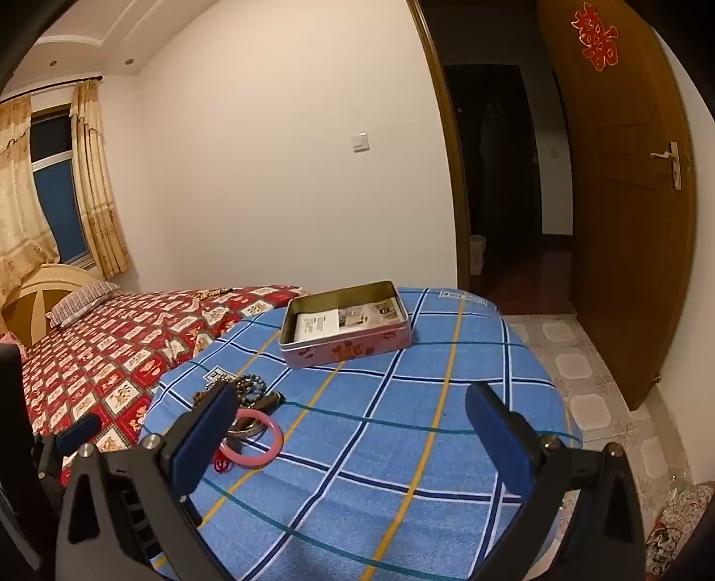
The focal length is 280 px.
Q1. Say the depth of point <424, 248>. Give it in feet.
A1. The depth is 4.7 ft.

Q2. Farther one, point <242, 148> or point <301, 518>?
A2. Point <242, 148> is deeper.

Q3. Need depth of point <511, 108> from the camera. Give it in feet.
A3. Maybe 6.2 ft.

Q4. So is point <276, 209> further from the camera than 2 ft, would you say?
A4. Yes

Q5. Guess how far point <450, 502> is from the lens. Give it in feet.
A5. 0.6 ft from the camera.

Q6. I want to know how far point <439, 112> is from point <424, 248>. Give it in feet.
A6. Roughly 2.4 ft.

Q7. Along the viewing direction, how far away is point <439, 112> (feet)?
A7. Roughly 3.5 ft.

